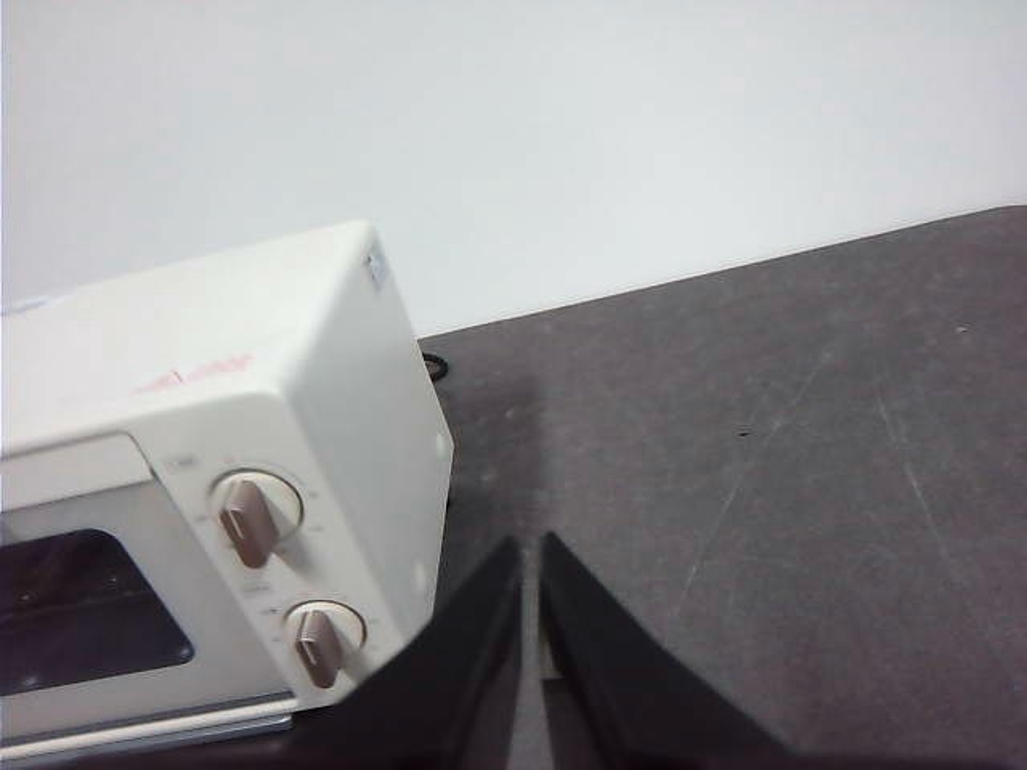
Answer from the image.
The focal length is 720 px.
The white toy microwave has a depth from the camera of 11.2 in.
